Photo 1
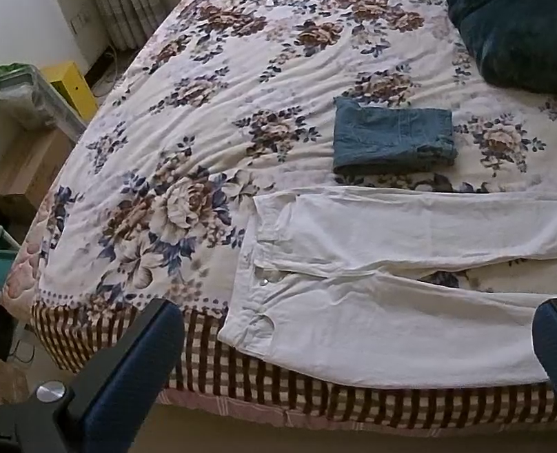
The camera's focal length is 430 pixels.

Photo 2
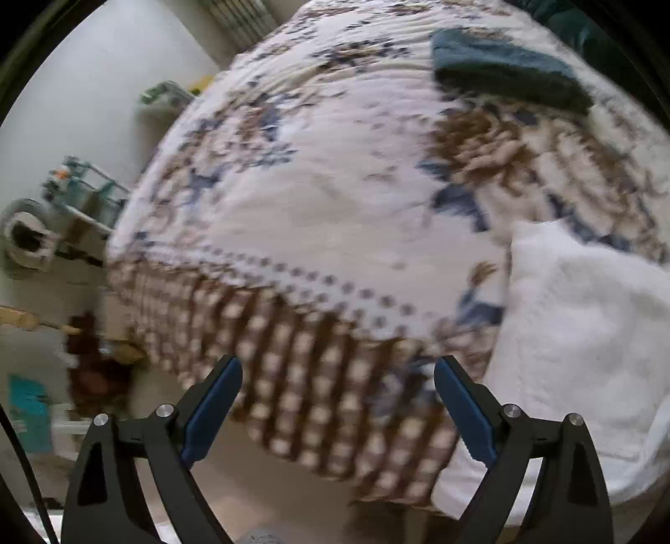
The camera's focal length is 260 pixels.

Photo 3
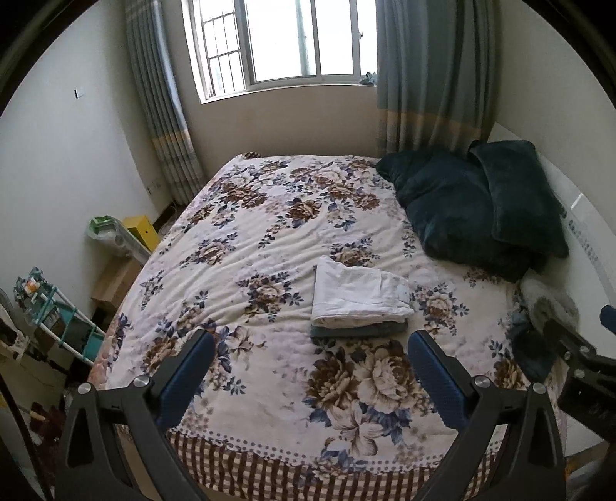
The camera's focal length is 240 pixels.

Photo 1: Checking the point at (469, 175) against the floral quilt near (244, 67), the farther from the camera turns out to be the floral quilt near (244, 67).
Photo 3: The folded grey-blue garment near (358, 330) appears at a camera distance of 64.9 cm.
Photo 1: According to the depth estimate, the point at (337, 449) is 106.3 cm from the camera.
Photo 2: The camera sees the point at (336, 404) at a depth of 21.2 cm.
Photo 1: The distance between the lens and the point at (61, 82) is 182.0 cm.
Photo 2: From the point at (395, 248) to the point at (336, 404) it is 15.4 cm.
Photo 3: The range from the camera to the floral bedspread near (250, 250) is 93.5 cm.
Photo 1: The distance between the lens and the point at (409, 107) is 104.9 cm.
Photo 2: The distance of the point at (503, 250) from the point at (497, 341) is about 8.8 cm.
